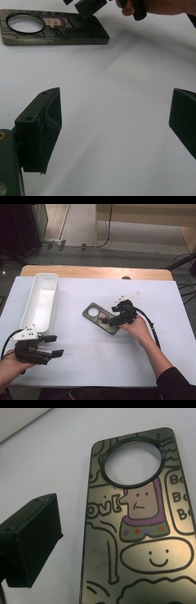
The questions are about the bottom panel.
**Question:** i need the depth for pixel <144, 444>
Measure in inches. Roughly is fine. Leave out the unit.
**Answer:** 7

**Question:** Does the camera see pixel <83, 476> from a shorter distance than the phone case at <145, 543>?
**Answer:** No

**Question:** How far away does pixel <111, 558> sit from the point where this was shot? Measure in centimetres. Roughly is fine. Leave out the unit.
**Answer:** 12

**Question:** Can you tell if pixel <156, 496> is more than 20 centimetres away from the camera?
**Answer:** No

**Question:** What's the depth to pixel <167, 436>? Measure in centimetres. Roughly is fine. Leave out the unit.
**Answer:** 15

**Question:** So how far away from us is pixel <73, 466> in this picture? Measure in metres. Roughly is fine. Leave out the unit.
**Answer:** 0.19

